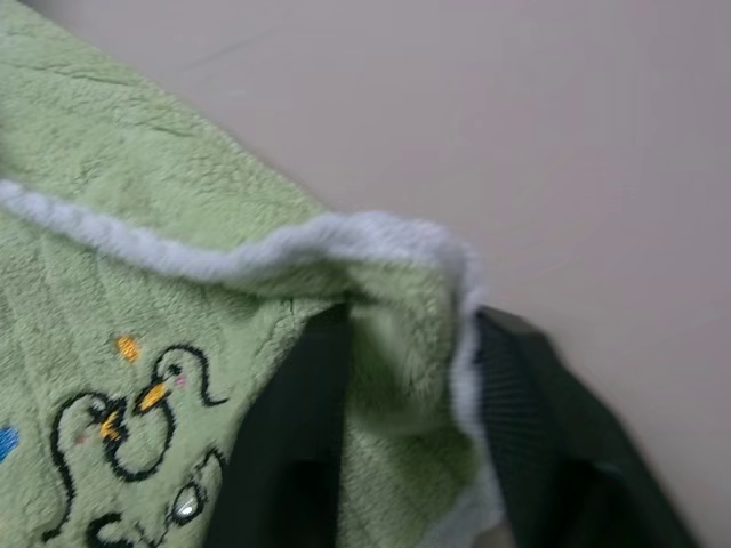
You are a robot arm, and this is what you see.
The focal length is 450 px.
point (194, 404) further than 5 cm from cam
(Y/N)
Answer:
Y
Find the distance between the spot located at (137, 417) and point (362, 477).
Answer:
6.1 cm
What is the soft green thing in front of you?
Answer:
A fluffy towel or cloth
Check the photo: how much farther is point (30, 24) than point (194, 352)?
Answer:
4.6 cm
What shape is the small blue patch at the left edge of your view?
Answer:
Roughly oval
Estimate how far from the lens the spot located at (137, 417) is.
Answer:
11.7 cm
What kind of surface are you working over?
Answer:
A smooth, plain greyish surface
